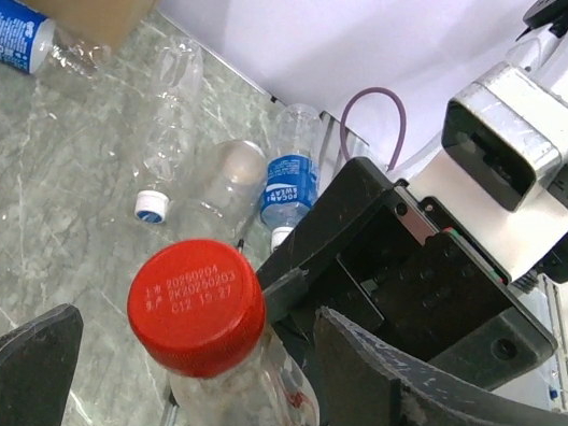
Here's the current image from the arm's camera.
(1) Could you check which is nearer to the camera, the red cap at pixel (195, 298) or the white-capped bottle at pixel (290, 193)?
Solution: the red cap
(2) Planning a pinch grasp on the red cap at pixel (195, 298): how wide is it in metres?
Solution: 0.037 m
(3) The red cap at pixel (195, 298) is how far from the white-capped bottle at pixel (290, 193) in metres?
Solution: 0.403 m
